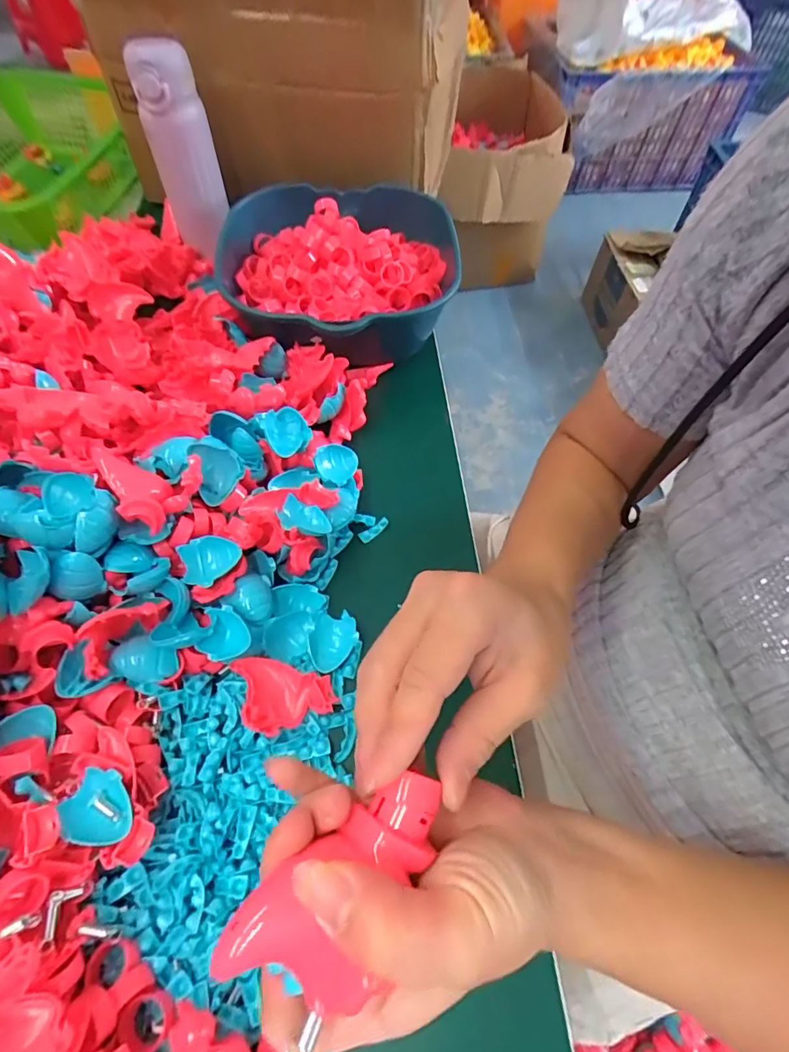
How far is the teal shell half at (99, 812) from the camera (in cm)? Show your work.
Edge pixels: (95, 767), (95, 847)
Actual size ≈ 4.8 cm
Size in the image = 847 − 767 = 80 px
Focal length ≈ 500 px
Depth = focal length × actual size / size in the image = 500 × 4.8 / 80 = 30.0 cm
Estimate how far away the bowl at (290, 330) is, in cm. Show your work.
Edge pixels: (213, 274), (461, 274)
Actual size ≈ 27.7 cm
Size in the image = 461 − 213 = 248 px
Depth = focal length × actual size / size in the image = 500 × 27.7 / 248 = 55.8 cm
